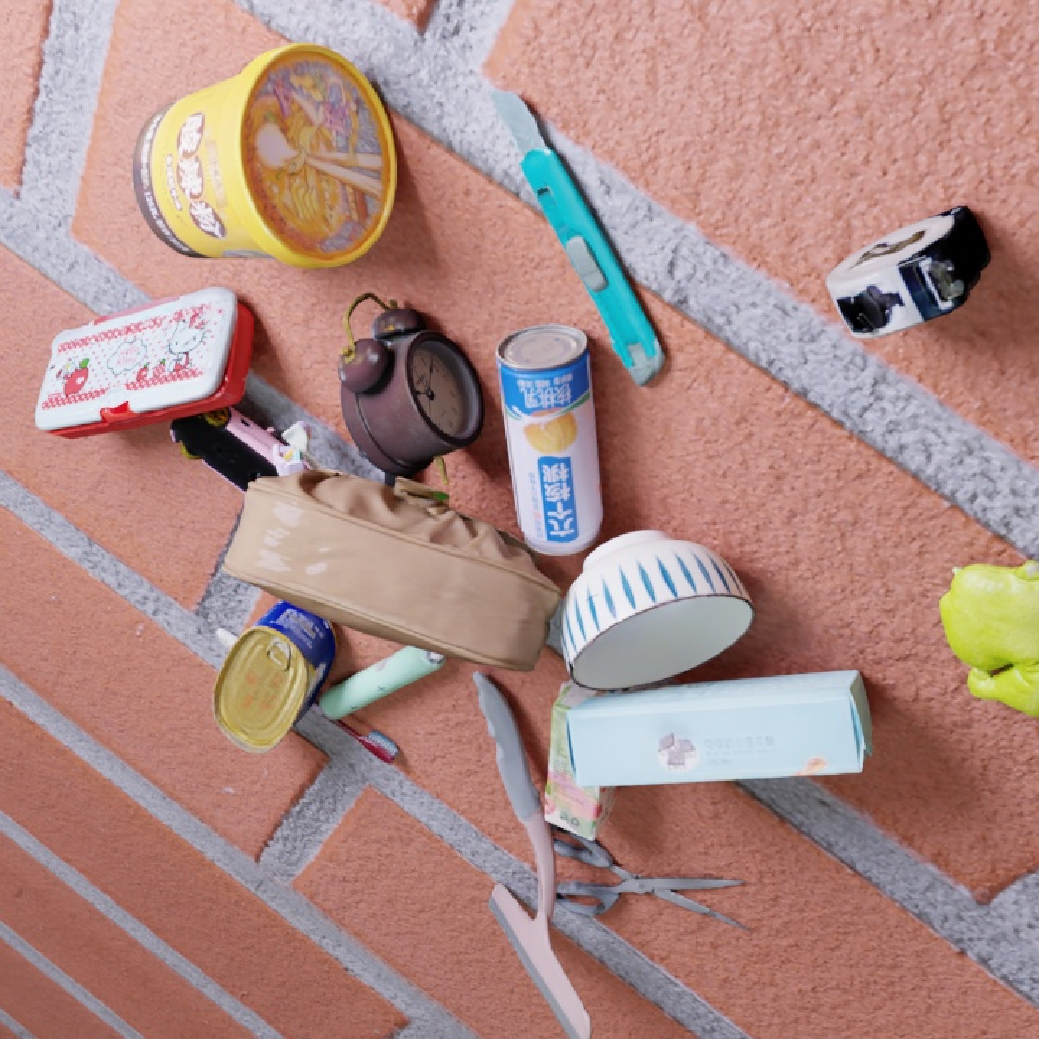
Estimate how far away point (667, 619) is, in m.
0.774
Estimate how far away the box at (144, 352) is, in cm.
93.3
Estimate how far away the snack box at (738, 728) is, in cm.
81.1
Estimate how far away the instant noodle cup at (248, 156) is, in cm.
75.5
